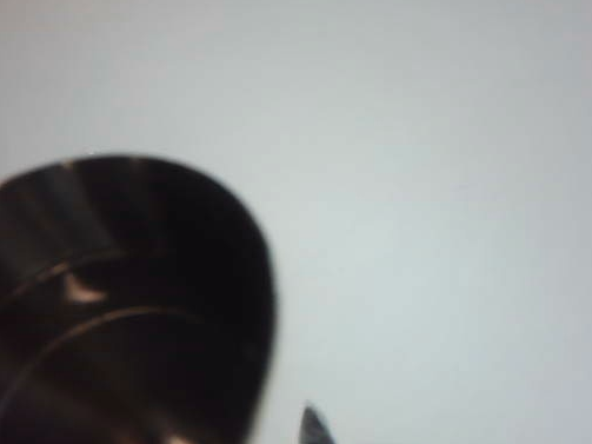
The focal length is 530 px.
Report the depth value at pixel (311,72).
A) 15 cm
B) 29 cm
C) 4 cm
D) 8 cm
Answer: B
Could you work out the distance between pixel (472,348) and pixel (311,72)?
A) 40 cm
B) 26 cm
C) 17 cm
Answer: C
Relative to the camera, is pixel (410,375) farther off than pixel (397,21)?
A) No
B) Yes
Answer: A
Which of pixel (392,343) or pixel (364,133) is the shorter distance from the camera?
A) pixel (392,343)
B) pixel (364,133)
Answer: A
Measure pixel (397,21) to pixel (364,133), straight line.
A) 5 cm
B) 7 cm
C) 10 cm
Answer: C
